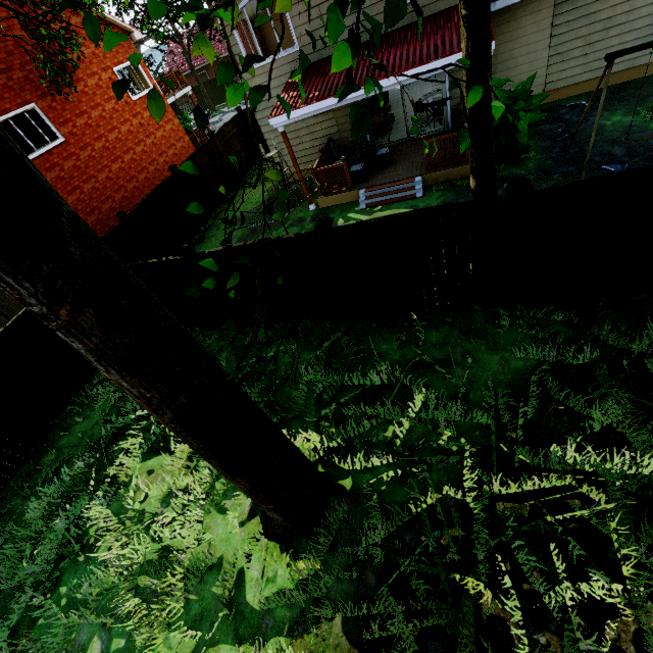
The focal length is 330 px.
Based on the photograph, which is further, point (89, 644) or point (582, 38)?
point (582, 38)

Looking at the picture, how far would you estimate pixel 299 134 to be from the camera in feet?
42.2

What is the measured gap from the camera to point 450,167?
9.84m

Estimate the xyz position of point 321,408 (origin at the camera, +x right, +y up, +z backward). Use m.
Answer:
(-0.09, -1.58, -6.29)

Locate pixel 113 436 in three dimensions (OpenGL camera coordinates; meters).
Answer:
(-4.91, -2.53, -7.54)

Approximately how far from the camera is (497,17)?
10.1 m

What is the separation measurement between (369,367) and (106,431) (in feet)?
21.1

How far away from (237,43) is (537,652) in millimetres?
15918

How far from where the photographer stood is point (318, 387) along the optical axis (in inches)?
258

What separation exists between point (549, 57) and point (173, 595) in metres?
16.8

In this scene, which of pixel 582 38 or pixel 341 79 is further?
pixel 582 38

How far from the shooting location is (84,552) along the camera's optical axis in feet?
19.2

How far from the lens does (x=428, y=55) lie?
8094 millimetres

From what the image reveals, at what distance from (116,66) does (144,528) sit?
20.6 m

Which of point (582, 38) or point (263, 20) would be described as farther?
point (582, 38)

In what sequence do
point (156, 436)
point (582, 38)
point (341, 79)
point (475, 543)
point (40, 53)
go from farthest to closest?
point (40, 53), point (582, 38), point (341, 79), point (156, 436), point (475, 543)

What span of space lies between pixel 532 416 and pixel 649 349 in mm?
2051

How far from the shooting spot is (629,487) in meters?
4.00

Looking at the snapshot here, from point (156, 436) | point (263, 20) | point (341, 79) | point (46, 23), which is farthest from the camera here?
point (46, 23)

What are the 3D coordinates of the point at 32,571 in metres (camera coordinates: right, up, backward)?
(-5.19, -4.33, -5.76)

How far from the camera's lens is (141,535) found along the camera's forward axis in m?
5.43

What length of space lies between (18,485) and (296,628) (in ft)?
24.6

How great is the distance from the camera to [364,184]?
11.0 meters
